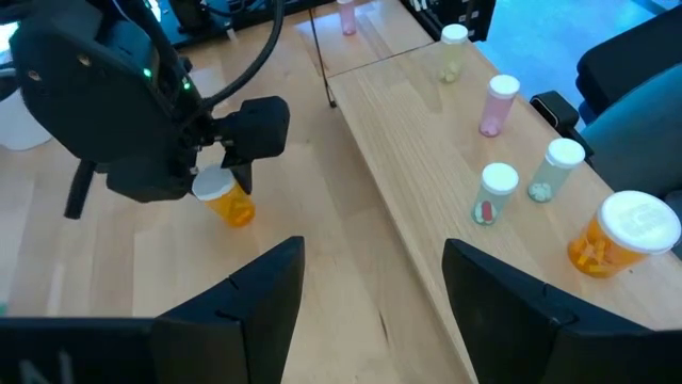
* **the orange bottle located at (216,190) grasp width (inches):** 1.5
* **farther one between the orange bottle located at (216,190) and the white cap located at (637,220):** orange bottle
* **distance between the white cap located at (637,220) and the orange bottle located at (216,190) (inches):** 13.3
